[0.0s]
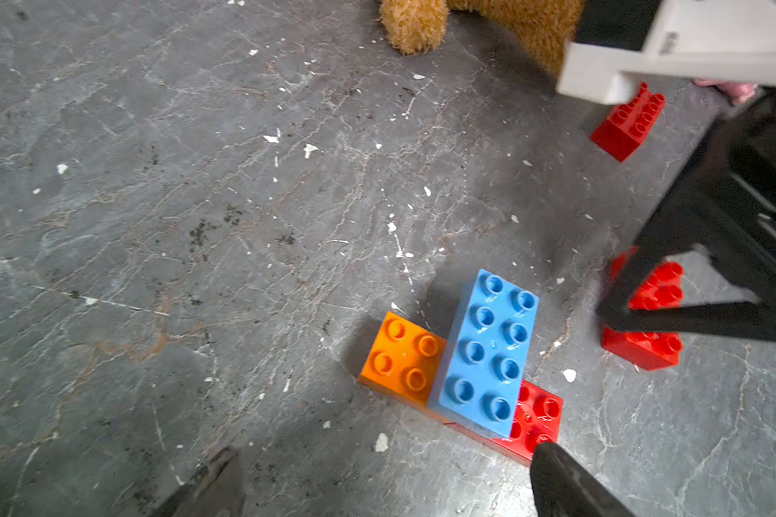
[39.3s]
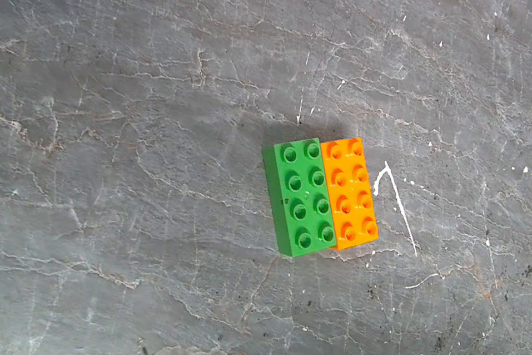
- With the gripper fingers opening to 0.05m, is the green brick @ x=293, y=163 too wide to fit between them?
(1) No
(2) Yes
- (1) No
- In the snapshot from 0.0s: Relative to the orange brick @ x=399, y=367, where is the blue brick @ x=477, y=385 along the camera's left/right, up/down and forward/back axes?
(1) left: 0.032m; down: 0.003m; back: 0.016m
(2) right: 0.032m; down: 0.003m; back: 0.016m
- (2) right: 0.032m; down: 0.003m; back: 0.016m
